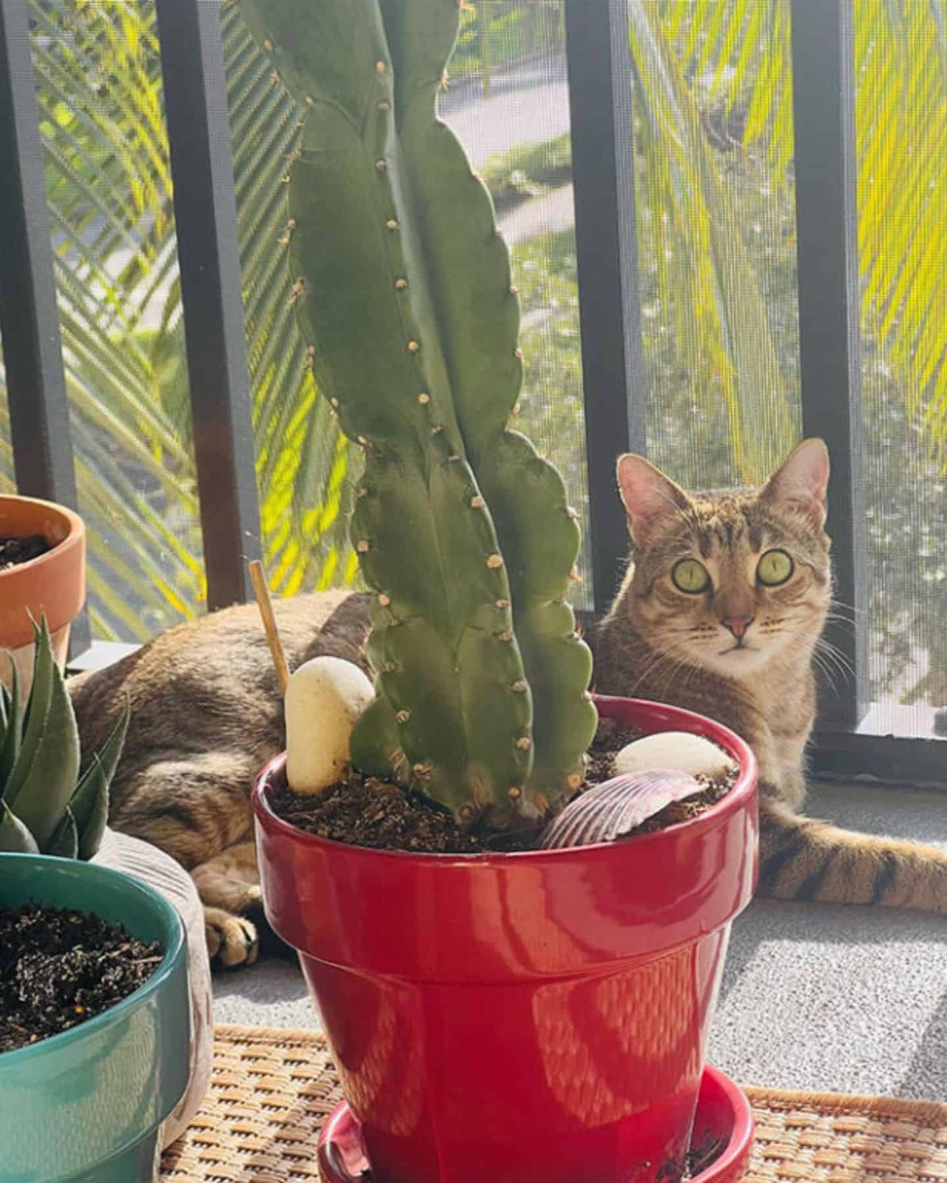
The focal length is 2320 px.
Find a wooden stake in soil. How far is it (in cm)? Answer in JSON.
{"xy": [269, 624], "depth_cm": 99.9}
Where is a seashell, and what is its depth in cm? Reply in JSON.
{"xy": [617, 807], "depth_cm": 89.2}
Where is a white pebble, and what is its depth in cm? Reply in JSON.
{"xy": [322, 721], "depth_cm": 96.0}
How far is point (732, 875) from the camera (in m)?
0.91
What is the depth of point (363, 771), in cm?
96.0
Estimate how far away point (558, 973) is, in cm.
87.5
